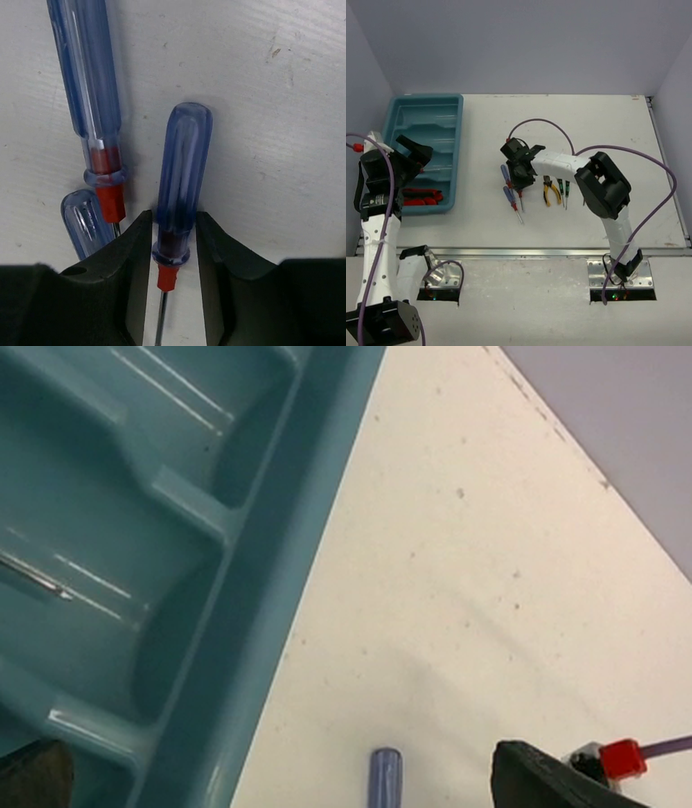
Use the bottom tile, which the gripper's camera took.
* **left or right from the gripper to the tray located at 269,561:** Left
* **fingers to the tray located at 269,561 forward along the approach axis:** 164 millimeters
